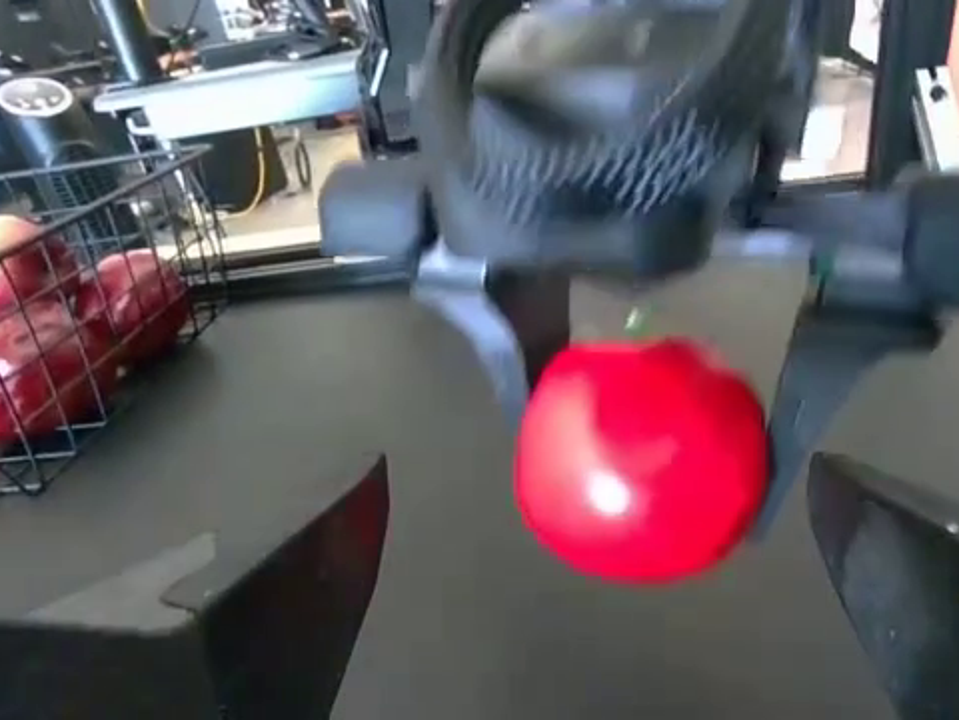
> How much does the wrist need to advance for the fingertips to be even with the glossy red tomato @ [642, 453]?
37 mm
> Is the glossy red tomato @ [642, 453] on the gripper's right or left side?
right
